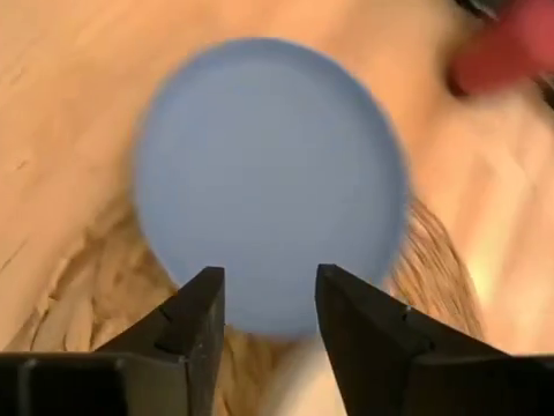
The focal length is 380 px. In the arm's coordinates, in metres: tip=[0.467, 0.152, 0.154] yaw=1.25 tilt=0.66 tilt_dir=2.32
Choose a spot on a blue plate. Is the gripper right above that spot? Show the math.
Blue plate: pixel (271, 183)
Going straight down, the gripper lands at: (174, 283)
Offset right in the image ≈ 0.064 m
Offset up in the image ≈ 0.071 m
Image right, in the arm's axes = (cos(yaw), sin(yaw)) = (cos(1.25), sin(1.25)) = (0.315, 0.949)
Image up, in the arm's axes = (-sin(yaw), cos(yaw)) = (-0.949, 0.315)
Move = offset right × image right + offset up × image up = 0.064 × (0.315, 0.949) + 0.071 × (-0.949, 0.315) = (-0.047, 0.083) m
Target = tip + move = (0.467, 0.152) + (-0.047, 0.083) = (0.420, 0.235) m
Length of the move = √((-0.047)² + 0.083²) = 0.095 m
Lined up (within 0.02 m)? 0.095 ≥ 0.02, so no
